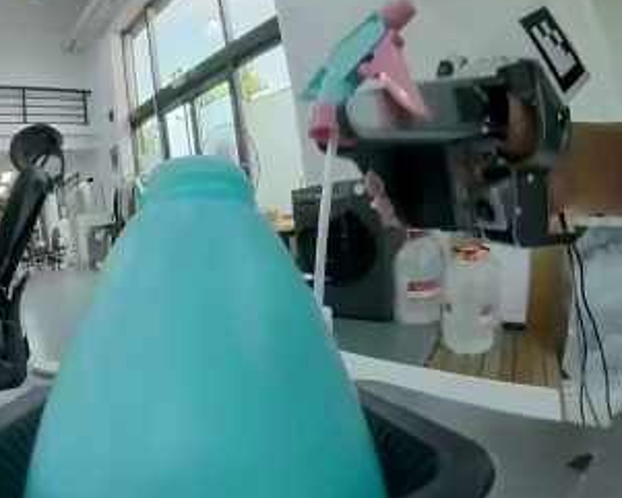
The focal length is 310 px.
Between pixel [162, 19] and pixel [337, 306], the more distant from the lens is pixel [162, 19].
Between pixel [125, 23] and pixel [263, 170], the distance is 3.84 metres.
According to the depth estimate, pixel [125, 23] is 3.89 metres from the camera.
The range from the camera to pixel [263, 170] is 3.44 metres.
